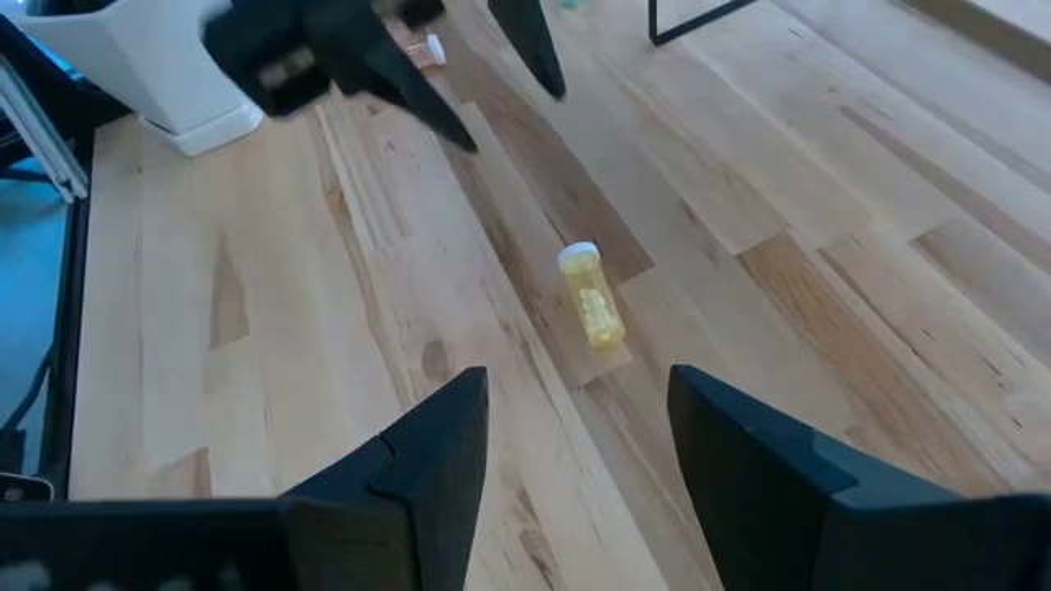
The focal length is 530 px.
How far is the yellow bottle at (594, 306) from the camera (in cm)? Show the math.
Real size: about 6.7 cm
Edges: (573, 243), (608, 346)
Size in pixels = sqrt((608 - 573)^2 + (346 - 243)^2) = 109 px
Depth = focal length * real size / size in pixels = 530 * 6.7 / 109 = 32.6 cm
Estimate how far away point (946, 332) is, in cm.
28.8
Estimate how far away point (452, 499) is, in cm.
7.5
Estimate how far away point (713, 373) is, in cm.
30.2
